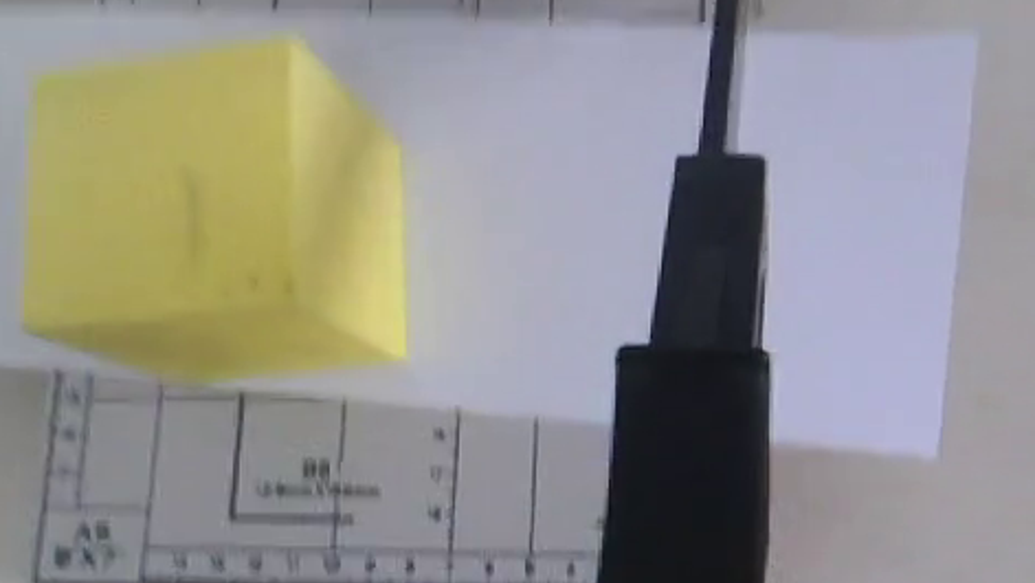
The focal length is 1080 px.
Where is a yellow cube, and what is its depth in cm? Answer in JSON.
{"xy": [214, 214], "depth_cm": 21.1}
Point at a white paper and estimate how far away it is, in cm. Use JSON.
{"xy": [550, 190], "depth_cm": 26.4}
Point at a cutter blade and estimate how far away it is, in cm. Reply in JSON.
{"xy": [680, 500], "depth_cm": 10.3}
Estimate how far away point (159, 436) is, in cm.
27.4
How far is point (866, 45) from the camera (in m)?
0.254
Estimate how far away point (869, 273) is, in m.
0.247
